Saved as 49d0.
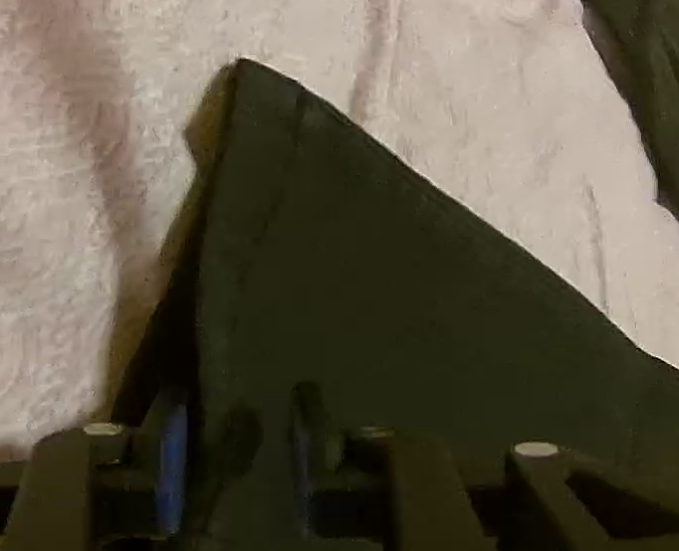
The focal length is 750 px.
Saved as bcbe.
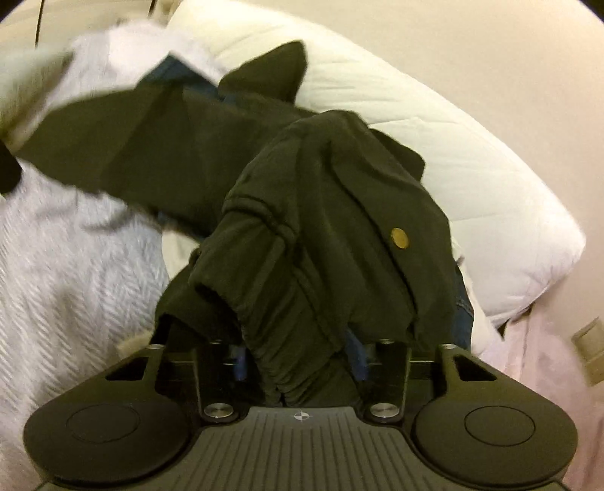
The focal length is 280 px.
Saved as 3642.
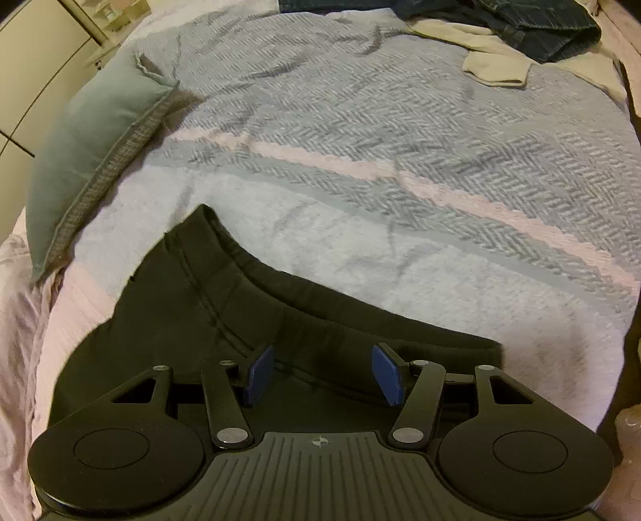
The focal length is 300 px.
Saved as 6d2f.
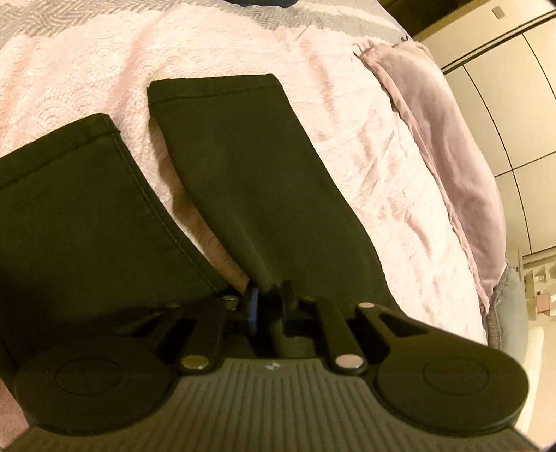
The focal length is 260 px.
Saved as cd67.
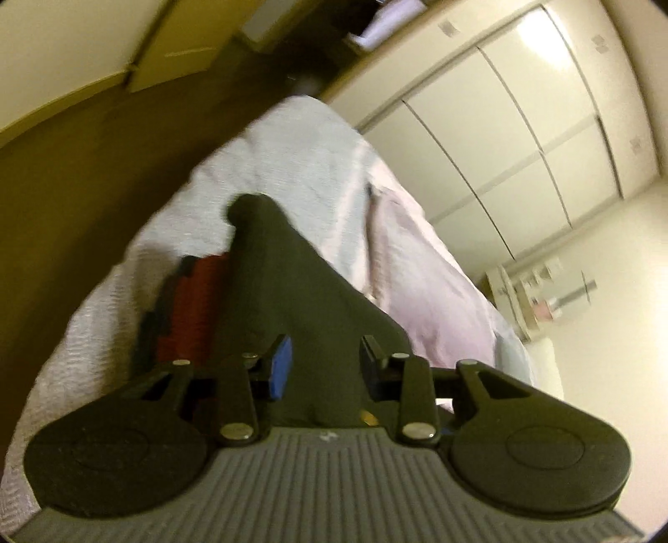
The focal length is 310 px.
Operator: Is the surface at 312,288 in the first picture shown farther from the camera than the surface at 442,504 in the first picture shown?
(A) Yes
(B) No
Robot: A
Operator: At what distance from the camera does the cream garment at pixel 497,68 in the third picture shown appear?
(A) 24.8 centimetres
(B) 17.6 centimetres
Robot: A
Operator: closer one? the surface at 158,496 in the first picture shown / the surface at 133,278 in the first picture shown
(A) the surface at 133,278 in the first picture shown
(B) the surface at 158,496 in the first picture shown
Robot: B
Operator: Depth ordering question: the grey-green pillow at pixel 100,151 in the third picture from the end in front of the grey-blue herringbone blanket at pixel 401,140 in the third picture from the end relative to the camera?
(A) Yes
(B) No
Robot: B
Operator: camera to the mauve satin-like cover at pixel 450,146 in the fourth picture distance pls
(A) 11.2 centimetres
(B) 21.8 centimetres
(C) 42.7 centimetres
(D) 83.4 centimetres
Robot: C
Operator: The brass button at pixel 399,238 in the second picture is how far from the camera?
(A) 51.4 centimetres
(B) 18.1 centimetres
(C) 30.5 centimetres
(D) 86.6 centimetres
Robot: B
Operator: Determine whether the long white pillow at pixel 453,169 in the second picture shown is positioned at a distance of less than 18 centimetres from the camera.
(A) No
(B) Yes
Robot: A
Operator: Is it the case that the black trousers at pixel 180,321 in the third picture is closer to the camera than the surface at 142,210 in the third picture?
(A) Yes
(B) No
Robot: A
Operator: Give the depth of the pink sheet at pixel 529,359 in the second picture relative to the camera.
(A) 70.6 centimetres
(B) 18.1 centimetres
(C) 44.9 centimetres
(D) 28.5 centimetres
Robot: D
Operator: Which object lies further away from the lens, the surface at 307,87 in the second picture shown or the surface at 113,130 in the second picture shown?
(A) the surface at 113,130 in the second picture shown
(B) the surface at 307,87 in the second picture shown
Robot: B
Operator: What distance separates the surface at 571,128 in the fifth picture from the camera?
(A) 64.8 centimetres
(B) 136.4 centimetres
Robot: B
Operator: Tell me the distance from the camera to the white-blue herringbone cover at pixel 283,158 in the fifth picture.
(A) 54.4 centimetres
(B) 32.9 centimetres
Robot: A
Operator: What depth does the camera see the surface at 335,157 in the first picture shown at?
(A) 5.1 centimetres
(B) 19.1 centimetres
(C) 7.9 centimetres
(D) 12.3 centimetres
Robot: B
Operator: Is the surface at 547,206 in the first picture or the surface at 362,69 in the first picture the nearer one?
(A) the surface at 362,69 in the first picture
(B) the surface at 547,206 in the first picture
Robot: A
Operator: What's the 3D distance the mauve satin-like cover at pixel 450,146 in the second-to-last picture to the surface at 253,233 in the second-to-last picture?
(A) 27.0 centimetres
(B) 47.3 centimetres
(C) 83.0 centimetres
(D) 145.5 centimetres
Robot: B
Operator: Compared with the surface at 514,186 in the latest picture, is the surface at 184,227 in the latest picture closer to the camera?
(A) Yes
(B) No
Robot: A
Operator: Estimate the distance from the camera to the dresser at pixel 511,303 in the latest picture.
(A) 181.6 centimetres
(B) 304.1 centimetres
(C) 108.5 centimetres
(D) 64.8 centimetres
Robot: A
